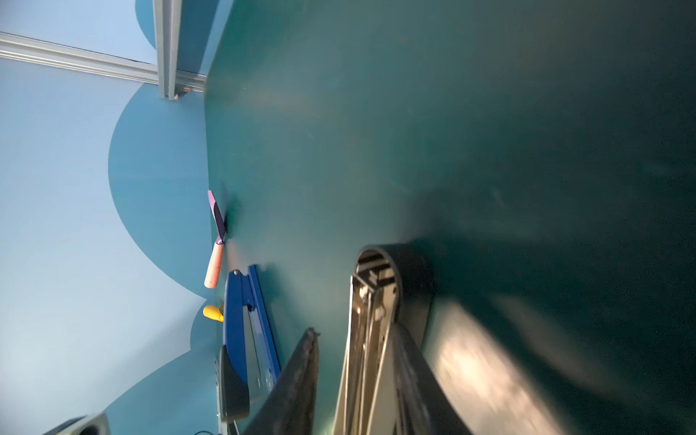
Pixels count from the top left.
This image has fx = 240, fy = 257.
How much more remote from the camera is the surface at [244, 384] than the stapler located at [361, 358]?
14.3 centimeters

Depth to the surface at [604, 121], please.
6.2 centimeters

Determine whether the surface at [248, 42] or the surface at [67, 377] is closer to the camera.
the surface at [248, 42]

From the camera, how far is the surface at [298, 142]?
20.2 centimeters

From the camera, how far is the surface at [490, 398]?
8.8 centimeters

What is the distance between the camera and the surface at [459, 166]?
9.3 centimeters

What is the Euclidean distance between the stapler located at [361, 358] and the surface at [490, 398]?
4.9 centimeters

